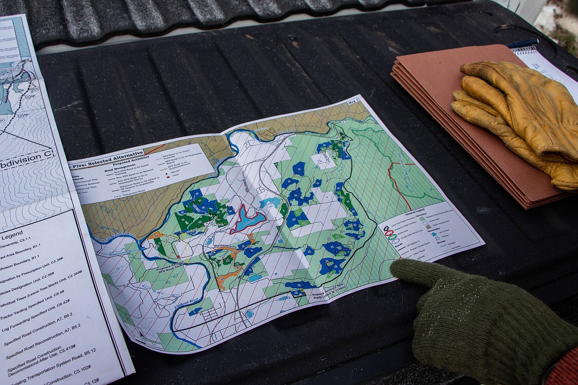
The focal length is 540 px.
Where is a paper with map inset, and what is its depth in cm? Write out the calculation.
Position in the image: (259, 222)
Endpoints: (98, 251), (438, 188)
Apparent span = sqrt((438 - 98)^2 + (251 - 188)^2) = 346 px
True span ≈ 39.4 cm
Distance from the camera = focal length * true span / apparent span = 540 * 39.4 / 346 = 61.5 cm
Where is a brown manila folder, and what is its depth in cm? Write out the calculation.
Position in the image: (473, 138)
Endpoints: (421, 53), (542, 204)
Apparent span = sqrt((542 - 421)^2 + (204 - 53)^2) = 193 px
True span ≈ 27.0 cm
Distance from the camera = focal length * true span / apparent span = 540 * 27.0 / 193 = 75.5 cm
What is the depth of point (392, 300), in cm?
59.1
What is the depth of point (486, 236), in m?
0.66
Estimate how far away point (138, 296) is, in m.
0.54
